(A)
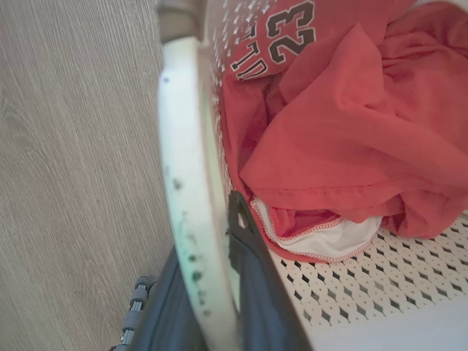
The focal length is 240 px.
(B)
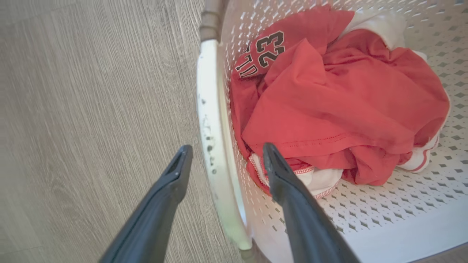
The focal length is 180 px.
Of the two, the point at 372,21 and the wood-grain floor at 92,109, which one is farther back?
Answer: The wood-grain floor at 92,109 sits farther back.
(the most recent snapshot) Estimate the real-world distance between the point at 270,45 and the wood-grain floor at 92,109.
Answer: They're about 9.6 inches apart.
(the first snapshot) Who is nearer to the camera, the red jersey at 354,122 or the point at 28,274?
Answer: Should be the red jersey at 354,122.
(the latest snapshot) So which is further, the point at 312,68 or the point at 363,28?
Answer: The point at 363,28 lies farther out.
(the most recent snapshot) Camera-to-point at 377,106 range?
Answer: 7.2 inches.
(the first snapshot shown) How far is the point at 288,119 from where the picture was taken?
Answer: It's roughly 5.4 inches from the lens.
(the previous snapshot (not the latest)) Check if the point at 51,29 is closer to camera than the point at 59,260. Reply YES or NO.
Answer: YES.
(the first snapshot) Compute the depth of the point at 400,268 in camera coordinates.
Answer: 6.9 inches from the camera.
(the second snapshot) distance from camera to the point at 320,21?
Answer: I'd say 7.0 inches.
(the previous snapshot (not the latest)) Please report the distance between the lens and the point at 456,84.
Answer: The depth is 6.0 inches.
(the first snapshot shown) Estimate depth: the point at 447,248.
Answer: The camera is 7.3 inches from the point at 447,248.
